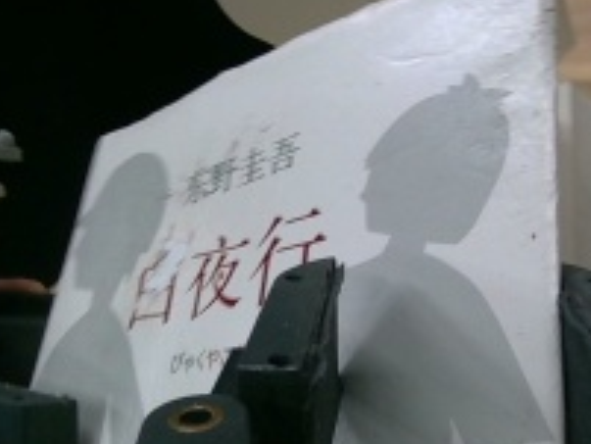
Judging from the image, how far is the surface at (516,377) from the surface at (354,260)? Use centimetres.
=> They're about 3.6 cm apart.
The surface at (345,86) is how far from the camera? Use centimetres.
=> Close to 14.7 cm.
What's the z-distance of the surface at (354,260) from the camera? Use centimetres.
=> That's 11.0 cm.
How much distance separates the camera from the surface at (524,327)? Use centimetres.
=> Approximately 8.5 cm.
i need the depth for the surface at (401,42)
Use centimetres.
=> Roughly 14.4 cm.
How far off is the surface at (516,377) from whoever took this picture? Use centimetres.
=> It's 8.4 cm away.
Guess how far the surface at (407,274) is from the lens. Use centimetres.
=> Estimated at 9.9 cm.
